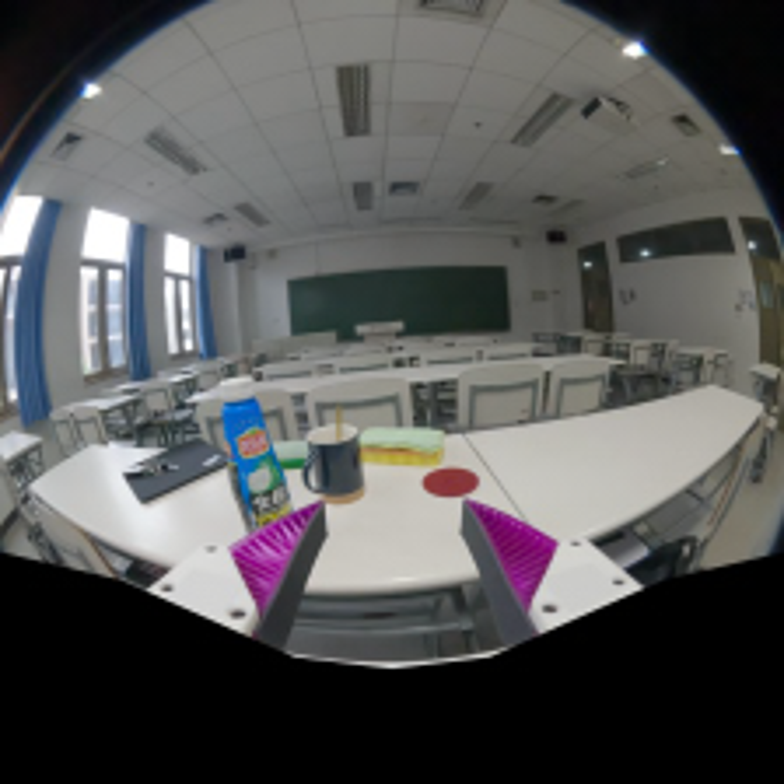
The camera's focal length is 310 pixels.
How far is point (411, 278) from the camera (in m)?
5.995
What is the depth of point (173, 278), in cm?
389.0
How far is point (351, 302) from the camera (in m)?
5.941
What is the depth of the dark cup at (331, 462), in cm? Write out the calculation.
Physical span ≈ 7.8 cm
Edges: (306, 462), (362, 462)
Apparent span = 362 - 306 = 56 px
Depth = focal length × physical span / apparent span = 310 × 7.8 / 56 = 43.2 cm
